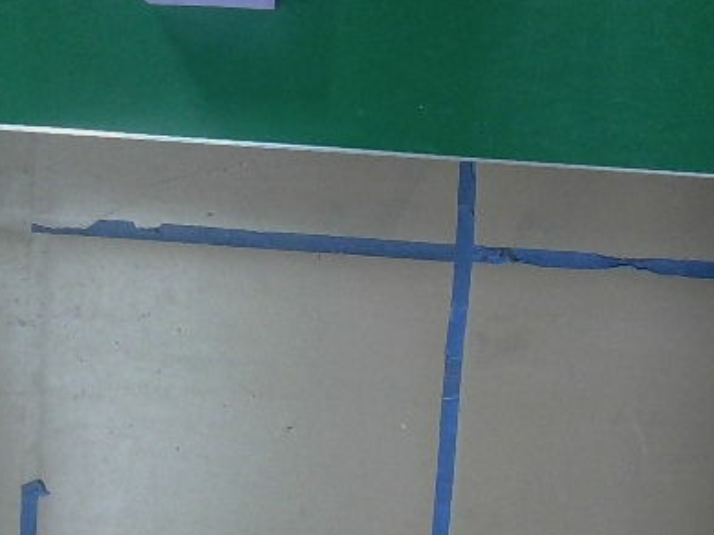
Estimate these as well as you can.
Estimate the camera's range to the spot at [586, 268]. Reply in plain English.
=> I'd say 48.8cm.
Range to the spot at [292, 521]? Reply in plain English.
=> Roughly 51.1cm from the viewpoint.
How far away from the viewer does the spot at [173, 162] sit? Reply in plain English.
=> Looks like 50.0cm.
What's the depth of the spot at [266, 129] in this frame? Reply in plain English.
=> Close to 41.5cm.
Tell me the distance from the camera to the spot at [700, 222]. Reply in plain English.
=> About 48.2cm from the camera.
